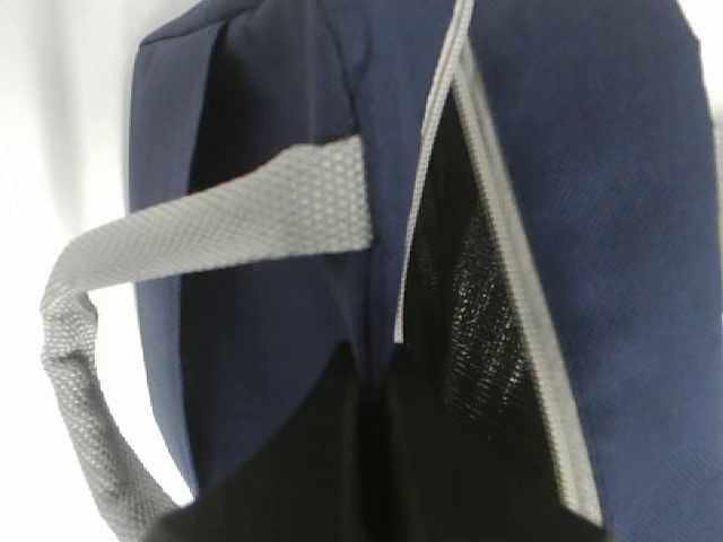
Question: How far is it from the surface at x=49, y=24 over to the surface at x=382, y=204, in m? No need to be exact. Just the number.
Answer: 0.26

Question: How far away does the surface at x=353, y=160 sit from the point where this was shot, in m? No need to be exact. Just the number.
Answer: 0.10

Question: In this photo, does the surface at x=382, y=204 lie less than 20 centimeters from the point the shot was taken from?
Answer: yes

